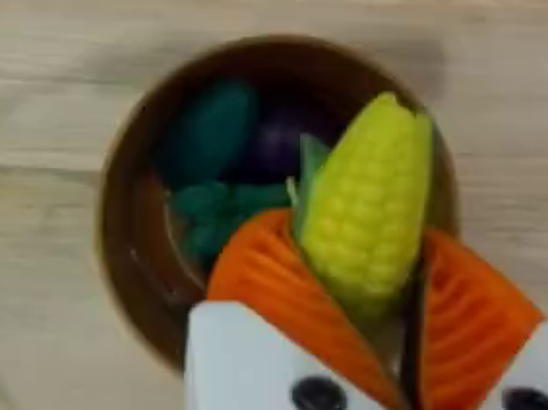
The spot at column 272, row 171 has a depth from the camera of 12.3 in.
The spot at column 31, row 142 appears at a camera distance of 14.6 in.
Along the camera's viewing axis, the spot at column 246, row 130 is 12.1 in out.
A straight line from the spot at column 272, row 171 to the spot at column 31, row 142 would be 5.7 in long.
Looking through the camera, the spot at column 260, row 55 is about 11.4 in away.
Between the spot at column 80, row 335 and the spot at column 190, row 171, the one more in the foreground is the spot at column 190, row 171.
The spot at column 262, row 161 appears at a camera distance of 12.3 in.
